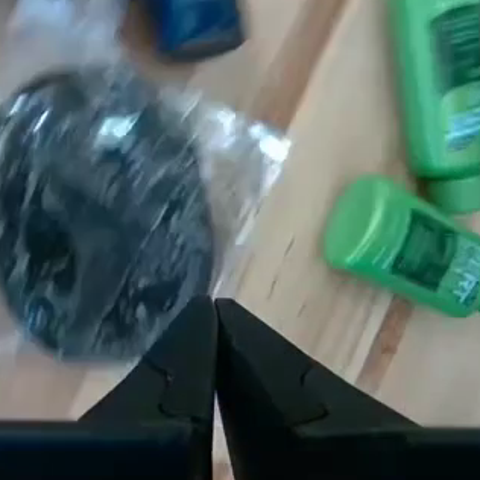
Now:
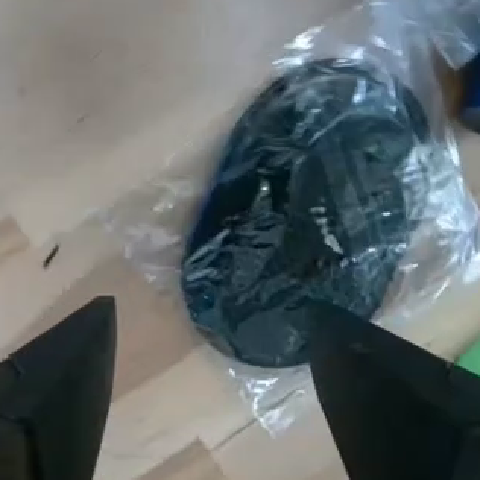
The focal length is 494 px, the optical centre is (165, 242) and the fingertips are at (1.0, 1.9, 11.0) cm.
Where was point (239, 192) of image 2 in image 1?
[14, 237]
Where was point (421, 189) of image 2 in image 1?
[179, 134]
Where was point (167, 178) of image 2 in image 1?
out of view
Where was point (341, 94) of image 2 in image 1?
[49, 104]
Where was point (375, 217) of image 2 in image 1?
[150, 182]
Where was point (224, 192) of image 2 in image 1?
[2, 246]
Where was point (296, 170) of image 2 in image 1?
[50, 190]
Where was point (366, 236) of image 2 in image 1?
[153, 202]
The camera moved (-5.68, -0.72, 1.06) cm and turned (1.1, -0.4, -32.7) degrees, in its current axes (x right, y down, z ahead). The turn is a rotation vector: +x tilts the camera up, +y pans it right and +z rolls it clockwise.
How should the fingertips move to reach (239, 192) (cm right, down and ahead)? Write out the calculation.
Same point in image 1: (14, 237)
Lens distortion: small
Without the rotation = (14, 237) rotated by (-1.1, 0.4, 32.7) degrees = (42, 166)
Parallax in x = 42 - 239 = -197 px
Pixels from centre = 42 - 165 = -123 px
Depth = (focal length * move right - pixels from centre * move ahead) / parallax = (494 * (-5.68) - (-123) * 1.06) / (-197) = (-2805.92 - (-130.38)) / (-197) = -2675.54 / (-197) = 13.6 cm
Right of the camera = (x - centre x) * depth / focal length = (239 - 165) * 13.6 / 494 = 2.0 cm
Down from the camera = (y - centre y) * depth / focal length = (192 - 242) * 13.6 / 494 = -1.4 cm
Offset = (right, down, depth) - fingertips = (2.0, -1.4, 13.6) - (1.0, 1.9, 11.0) = (1.0, -3.3, 2.6) cm
Between the fingers? no
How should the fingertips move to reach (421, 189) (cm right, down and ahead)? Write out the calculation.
Same point in image 1: (179, 134)
Lens distortion: small
Without the rotation = (179, 134) rotated by (-1.1, 0.4, 32.7) degrees = (236, 169)
Parallax in x = 236 - 421 = -185 px
Pixels from centre = 236 - 165 = 71 px
Depth = (focal length * move right - pixels from centre * move ahead) / parallax = (494 * (-5.68) - 71 * 1.06) / (-185) = (-2805.92 - 75.26) / (-185) = -2881.18 / (-185) = 15.6 cm
Right of the camera = (x - centre x) * depth / focal length = (421 - 165) * 15.6 / 494 = 8.1 cm
Down from the camera = (y - centre y) * depth / focal length = (189 - 242) * 15.6 / 494 = -1.7 cm
Offset = (right, down, depth) - fingertips = (8.1, -1.7, 15.6) - (1.0, 1.9, 11.0) = (7.1, -3.6, 4.6) cm
Between the fingers? no
